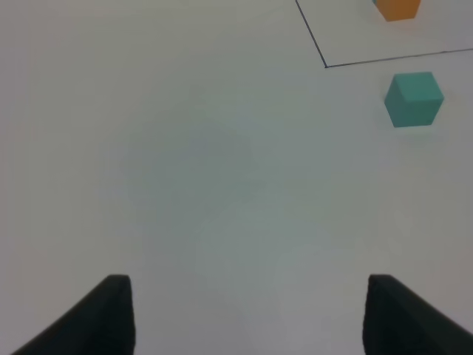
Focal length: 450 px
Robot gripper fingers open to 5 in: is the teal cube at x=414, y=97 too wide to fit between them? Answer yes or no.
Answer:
no
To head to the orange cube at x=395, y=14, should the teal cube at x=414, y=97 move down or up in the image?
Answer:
up
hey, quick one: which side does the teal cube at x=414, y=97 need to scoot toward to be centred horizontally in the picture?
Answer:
left
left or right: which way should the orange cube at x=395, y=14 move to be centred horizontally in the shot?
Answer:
left
